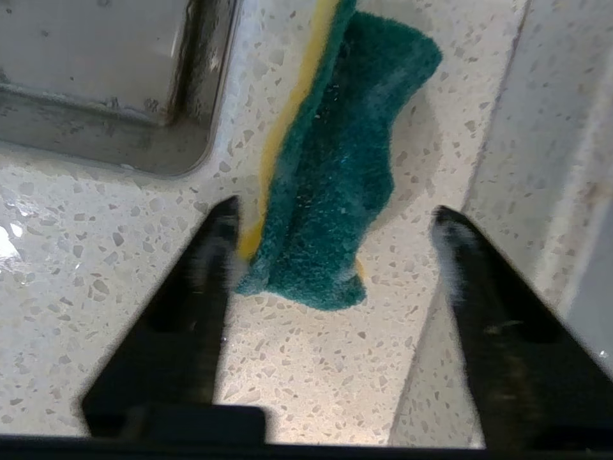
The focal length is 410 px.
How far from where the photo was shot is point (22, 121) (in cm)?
26.0

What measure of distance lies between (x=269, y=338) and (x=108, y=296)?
0.195 ft

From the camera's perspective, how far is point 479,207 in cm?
15.8

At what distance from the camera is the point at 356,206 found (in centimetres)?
12.9

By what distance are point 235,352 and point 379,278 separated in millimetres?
63

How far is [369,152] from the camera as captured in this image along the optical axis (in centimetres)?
12.8

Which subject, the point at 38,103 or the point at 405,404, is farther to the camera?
the point at 38,103

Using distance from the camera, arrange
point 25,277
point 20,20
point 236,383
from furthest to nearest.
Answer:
point 20,20 → point 236,383 → point 25,277

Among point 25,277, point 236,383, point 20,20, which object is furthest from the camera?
point 20,20

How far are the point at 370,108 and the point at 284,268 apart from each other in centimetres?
5.6

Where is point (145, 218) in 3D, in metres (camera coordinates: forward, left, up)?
(0.131, 0.052, 0.004)

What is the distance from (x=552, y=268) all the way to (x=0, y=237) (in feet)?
0.571

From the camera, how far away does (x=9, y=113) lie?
0.267 m

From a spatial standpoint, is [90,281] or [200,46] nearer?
[90,281]

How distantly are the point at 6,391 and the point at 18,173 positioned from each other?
0.240 feet

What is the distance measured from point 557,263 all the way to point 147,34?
0.972 ft

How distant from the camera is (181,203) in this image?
0.436ft

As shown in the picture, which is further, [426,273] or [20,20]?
[20,20]

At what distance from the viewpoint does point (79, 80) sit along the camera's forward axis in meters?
0.288

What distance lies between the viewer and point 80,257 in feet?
0.424

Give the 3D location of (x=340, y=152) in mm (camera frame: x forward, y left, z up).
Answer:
(128, -10, 24)

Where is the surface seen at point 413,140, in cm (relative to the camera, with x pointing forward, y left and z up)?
(15.3, -4.0, 3.3)

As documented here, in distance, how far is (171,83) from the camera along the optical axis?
12.10 inches
